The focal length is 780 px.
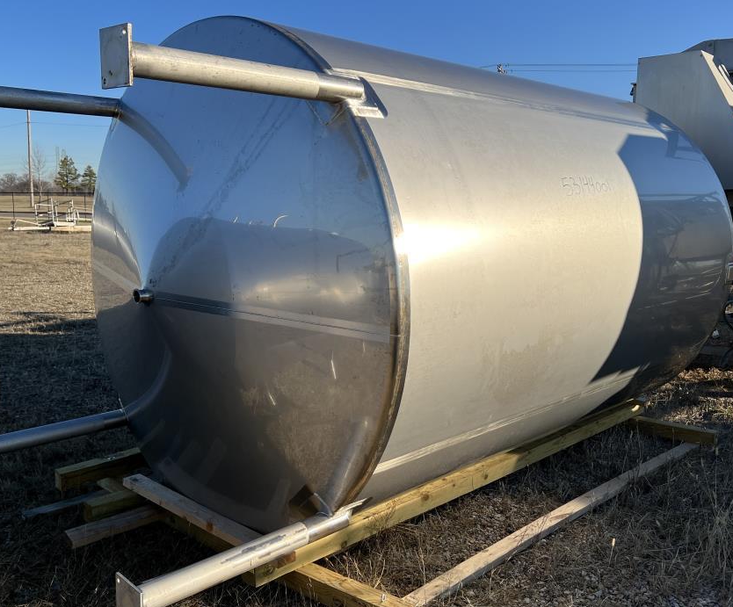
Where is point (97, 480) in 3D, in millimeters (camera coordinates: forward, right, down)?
(3876, -1364, 902)

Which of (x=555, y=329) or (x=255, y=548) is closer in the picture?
(x=255, y=548)

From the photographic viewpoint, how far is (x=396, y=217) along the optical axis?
8.15 ft

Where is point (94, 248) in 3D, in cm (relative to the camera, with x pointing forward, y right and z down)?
(363, -128, -26)

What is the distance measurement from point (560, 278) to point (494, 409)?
60 centimetres

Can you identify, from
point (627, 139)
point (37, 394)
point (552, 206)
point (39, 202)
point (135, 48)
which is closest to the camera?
point (135, 48)

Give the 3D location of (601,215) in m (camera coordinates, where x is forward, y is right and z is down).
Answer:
(3.46, 1.03, -0.39)

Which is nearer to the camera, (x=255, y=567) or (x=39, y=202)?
(x=255, y=567)

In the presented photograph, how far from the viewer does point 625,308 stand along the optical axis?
3.69 m

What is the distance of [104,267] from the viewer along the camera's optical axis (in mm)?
3495

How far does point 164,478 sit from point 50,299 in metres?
7.65

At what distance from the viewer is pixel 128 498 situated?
11.8 feet

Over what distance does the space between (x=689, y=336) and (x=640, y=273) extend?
0.94m

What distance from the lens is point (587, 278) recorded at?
3.36 m

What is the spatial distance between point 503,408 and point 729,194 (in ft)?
12.9

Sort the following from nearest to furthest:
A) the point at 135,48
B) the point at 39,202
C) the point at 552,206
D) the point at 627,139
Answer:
the point at 135,48
the point at 552,206
the point at 627,139
the point at 39,202

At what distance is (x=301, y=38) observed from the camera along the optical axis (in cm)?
280

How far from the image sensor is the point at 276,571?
9.37ft

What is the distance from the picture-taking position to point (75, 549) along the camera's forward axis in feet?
11.1

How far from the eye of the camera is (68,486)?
3833mm

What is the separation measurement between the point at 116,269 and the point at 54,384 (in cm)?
306

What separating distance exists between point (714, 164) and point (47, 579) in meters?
5.54

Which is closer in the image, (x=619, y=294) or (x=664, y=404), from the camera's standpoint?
(x=619, y=294)
